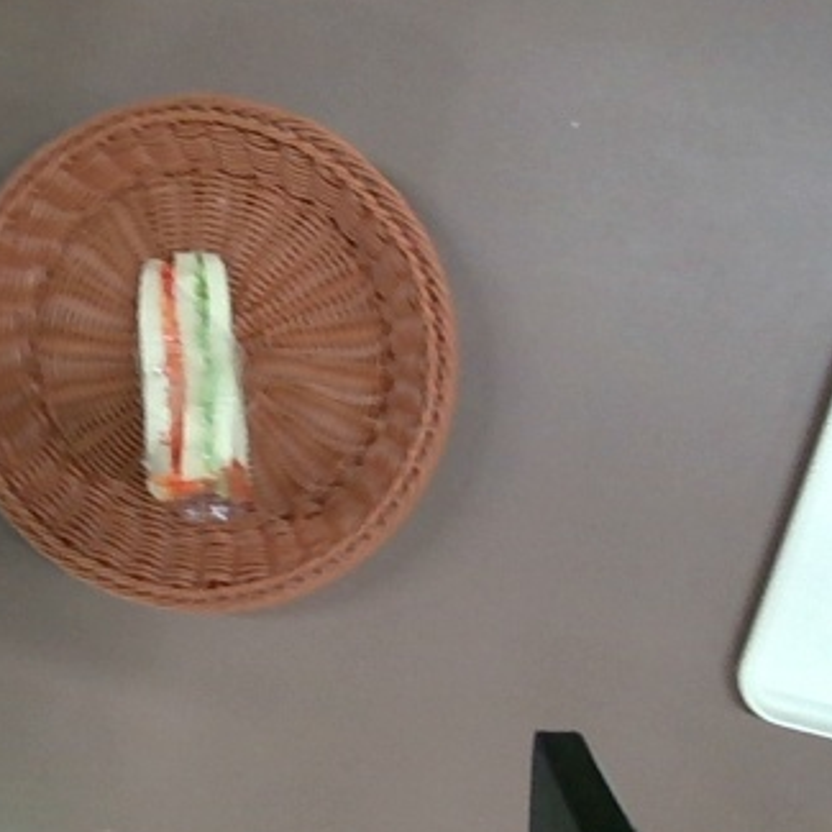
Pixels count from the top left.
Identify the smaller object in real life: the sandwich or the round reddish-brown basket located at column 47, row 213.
sandwich

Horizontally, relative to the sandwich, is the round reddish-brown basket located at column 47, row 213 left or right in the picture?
left

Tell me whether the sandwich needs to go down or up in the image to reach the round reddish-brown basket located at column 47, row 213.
up

